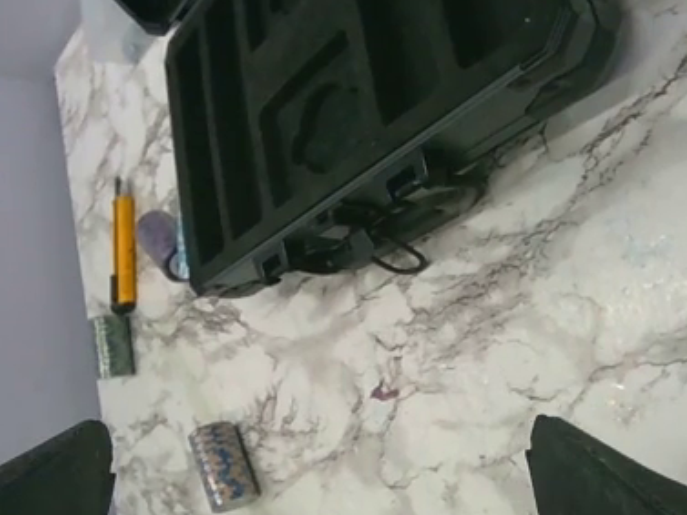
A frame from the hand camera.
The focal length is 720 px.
1. Is the gripper pointing at the case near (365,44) tightly enough, meaning within 0.02 metres?
No.
2. Suppose you drive the end effector forward by 0.4 metres. Would you still come up short of the case?
No.
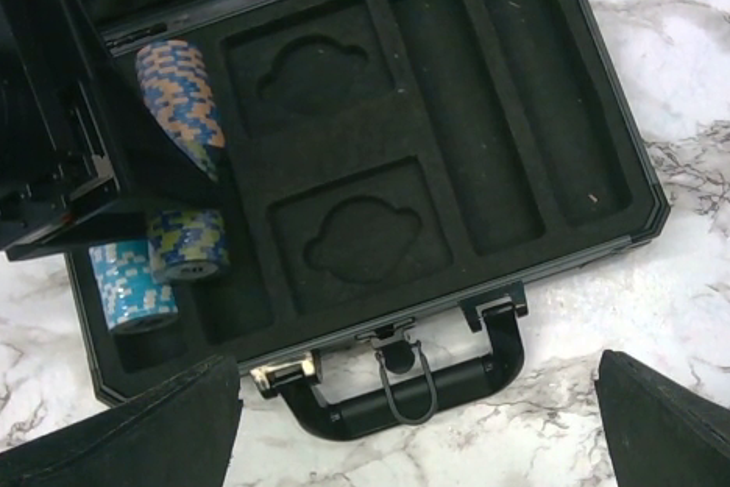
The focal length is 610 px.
3. Suppose you drive the end effector forward by 0.2 metres. Would you still come up short of the case handle near (431,394)?
No.
